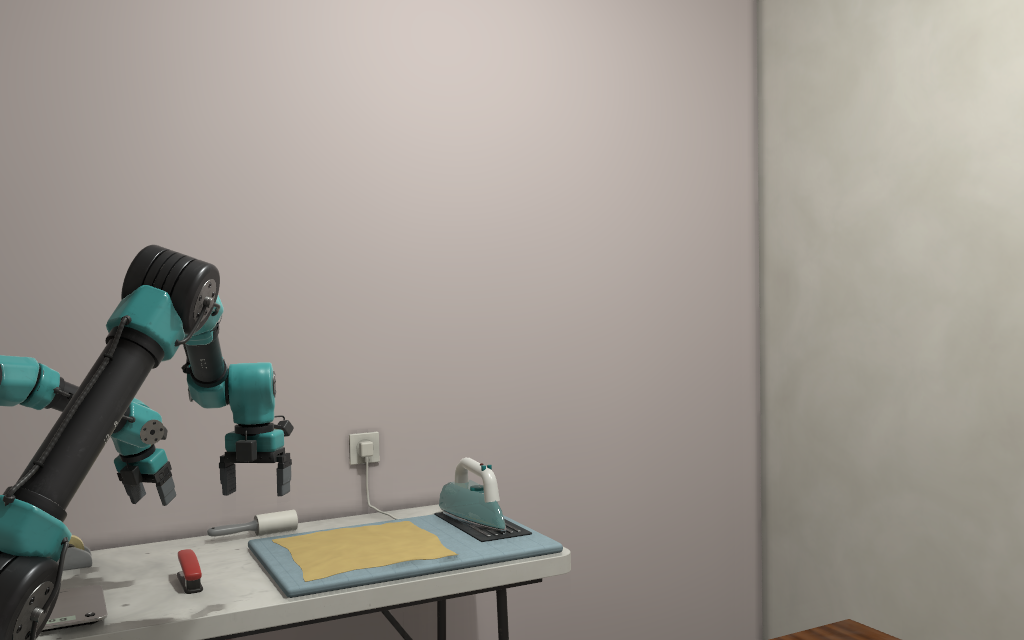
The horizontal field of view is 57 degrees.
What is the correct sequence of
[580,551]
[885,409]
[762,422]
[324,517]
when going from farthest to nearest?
1. [762,422]
2. [580,551]
3. [885,409]
4. [324,517]

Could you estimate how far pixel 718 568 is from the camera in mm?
3152

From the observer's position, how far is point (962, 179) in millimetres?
2473

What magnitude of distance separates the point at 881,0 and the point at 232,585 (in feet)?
7.571

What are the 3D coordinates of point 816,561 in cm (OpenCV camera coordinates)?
(96.7, 76.7, 300.2)

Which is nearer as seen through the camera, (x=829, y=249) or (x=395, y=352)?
(x=395, y=352)

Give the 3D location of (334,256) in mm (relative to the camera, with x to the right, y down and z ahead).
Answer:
(-477, -171, 2542)

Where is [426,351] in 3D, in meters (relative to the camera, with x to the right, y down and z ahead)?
(-0.241, 0.089, 2.668)

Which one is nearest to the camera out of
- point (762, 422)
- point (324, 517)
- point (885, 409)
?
point (324, 517)

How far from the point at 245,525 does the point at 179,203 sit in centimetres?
82.3

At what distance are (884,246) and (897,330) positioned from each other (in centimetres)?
24.4

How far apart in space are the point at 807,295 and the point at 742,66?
0.794 metres

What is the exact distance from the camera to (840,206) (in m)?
2.854

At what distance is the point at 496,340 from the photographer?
276.3 cm

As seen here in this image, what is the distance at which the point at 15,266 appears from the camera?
7.241ft

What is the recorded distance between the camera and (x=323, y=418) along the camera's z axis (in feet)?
8.341

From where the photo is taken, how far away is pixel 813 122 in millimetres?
2940

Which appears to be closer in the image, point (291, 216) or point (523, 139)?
point (291, 216)

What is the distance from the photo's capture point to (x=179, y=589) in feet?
6.502

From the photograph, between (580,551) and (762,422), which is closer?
(580,551)

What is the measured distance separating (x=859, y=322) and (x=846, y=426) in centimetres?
32.2

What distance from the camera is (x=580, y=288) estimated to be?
2884 millimetres

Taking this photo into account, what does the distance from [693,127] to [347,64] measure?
1.150m
